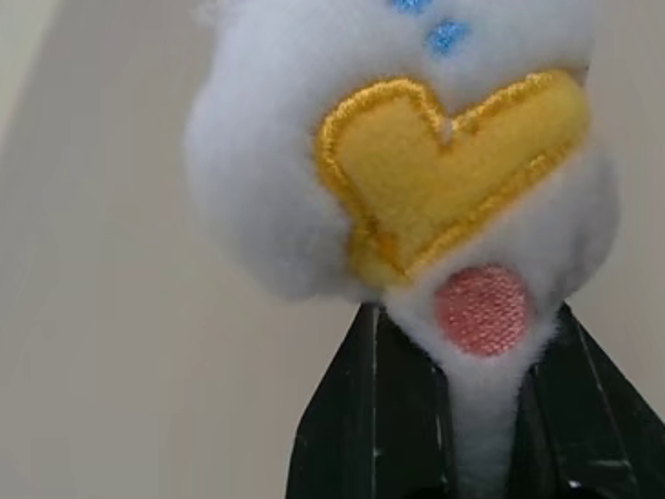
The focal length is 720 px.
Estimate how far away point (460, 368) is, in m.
0.070
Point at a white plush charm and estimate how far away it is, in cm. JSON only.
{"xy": [403, 117], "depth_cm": 7.2}
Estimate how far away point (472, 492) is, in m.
0.073
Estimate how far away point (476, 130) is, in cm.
7.2
